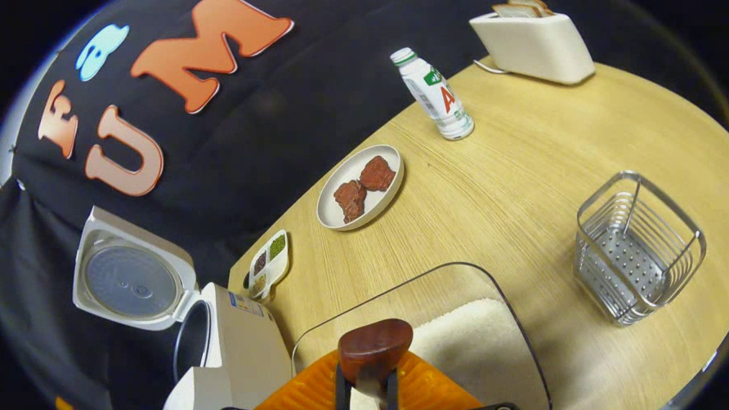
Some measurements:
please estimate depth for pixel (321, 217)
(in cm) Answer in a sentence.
The distance from the camera to pixel (321, 217) is 52.3 cm.
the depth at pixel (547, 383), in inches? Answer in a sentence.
Relative to the camera, pixel (547, 383) sits at a depth of 5.1 in.
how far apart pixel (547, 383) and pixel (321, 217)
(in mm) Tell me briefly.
Straight-line distance, pixel (547, 383) to pixel (321, 217): 484 mm.
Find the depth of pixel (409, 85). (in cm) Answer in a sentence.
The depth of pixel (409, 85) is 37.2 cm.
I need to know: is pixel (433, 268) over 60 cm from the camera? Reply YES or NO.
NO
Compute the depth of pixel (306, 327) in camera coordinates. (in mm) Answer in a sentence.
Looking through the camera, pixel (306, 327) is about 387 mm away.
